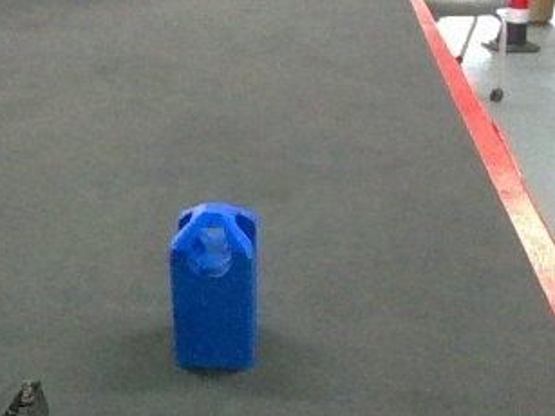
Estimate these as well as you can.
1. Which of pixel column 234, row 225 and pixel column 349, row 35 is at the front, depth-wise?
pixel column 234, row 225
2. Which of pixel column 188, row 225 and pixel column 272, row 317 is at the front, depth-wise?
pixel column 188, row 225
3. Which of pixel column 375, row 377 and pixel column 501, row 216 is at the front, depth-wise?
pixel column 375, row 377
4. Is pixel column 546, row 368 nearer than 20 centimeters to the camera or not?
no
5. Find the distance between pixel column 546, row 368 and pixel column 188, row 225.
23.2 centimeters
6. how far pixel column 349, row 35 from pixel column 272, row 317
73.7 centimeters
7. dist pixel column 501, row 216 to pixel column 234, row 225?
31.0 centimeters
